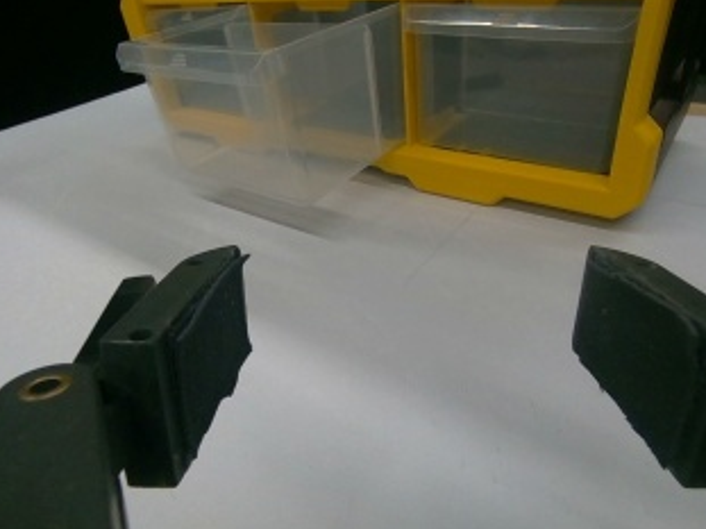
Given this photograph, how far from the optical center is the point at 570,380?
7.05 inches

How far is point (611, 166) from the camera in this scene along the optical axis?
0.234 meters

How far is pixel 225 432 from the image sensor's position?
17.7cm

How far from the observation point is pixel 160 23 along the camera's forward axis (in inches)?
15.39

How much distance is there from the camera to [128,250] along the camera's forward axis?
291mm

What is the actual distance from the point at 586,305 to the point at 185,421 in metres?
0.076

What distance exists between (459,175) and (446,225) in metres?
0.034

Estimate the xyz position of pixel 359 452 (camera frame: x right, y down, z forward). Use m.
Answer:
(0.002, 0.063, 0.165)

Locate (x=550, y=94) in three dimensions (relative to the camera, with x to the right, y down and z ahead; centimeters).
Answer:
(10.0, -8.6, 24.5)

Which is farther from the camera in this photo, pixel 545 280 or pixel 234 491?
pixel 545 280

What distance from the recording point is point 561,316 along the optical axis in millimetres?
207

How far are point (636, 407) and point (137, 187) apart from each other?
1.183 feet

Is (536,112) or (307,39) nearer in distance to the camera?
(307,39)

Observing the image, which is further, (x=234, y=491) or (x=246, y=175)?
(x=246, y=175)

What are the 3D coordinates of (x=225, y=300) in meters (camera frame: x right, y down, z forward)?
(-0.023, 0.007, 0.090)

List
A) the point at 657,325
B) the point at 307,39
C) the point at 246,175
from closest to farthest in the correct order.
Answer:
the point at 657,325 → the point at 307,39 → the point at 246,175

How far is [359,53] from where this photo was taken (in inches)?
10.03

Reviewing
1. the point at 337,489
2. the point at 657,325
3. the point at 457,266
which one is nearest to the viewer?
the point at 657,325

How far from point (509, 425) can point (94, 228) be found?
27.7 cm

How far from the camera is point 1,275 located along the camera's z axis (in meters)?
0.281

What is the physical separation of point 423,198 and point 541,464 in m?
0.185

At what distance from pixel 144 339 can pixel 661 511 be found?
14.8 cm

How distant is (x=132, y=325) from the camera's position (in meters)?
0.072
